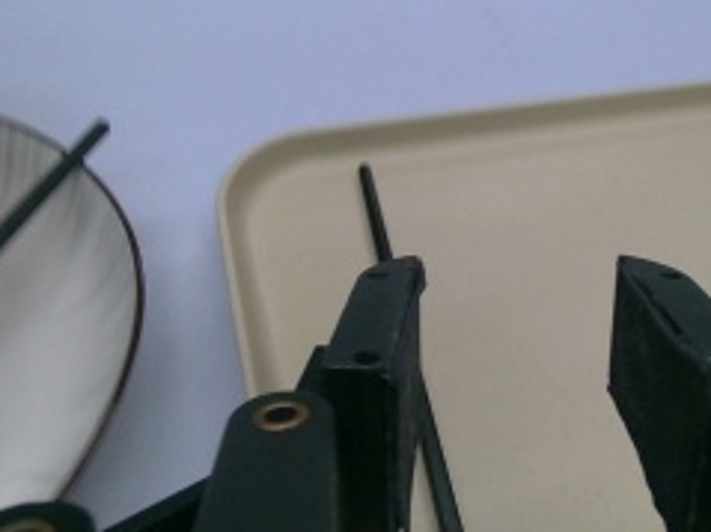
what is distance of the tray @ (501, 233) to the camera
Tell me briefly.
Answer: It's roughly 216 mm from the lens.
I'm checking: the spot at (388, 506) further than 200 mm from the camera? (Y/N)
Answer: N
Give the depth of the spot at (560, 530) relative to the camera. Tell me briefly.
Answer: Its depth is about 152 mm.
